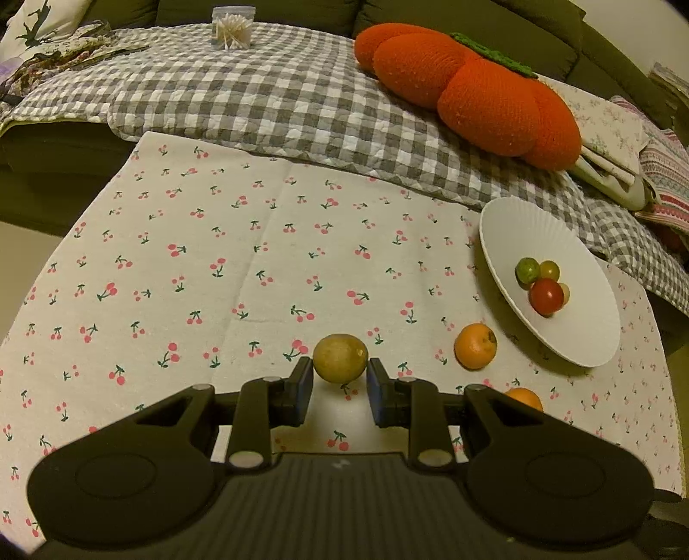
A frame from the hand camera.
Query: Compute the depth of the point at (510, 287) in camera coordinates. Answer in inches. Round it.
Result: 11 in, roughly.
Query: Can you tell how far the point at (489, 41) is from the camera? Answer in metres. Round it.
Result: The depth is 0.55 m.
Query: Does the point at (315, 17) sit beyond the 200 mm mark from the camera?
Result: yes
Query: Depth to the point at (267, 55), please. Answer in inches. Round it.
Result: Close to 14 in.
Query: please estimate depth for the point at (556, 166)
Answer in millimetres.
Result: It's 334 mm away.
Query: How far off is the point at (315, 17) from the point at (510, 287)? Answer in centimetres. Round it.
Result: Around 75 cm, point to point.
